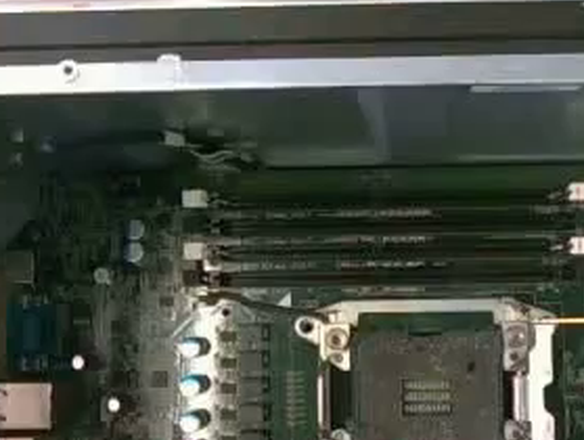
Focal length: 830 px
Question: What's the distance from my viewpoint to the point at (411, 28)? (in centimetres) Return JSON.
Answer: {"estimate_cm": 18.4}

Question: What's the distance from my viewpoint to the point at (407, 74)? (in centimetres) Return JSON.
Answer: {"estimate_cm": 18.4}

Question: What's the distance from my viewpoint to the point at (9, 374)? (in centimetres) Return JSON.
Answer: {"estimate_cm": 32.9}

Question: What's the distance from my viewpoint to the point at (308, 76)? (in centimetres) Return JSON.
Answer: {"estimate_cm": 18.7}

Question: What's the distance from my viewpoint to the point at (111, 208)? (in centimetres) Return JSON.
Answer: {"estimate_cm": 34.7}

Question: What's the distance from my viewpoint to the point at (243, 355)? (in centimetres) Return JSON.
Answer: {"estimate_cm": 33.0}

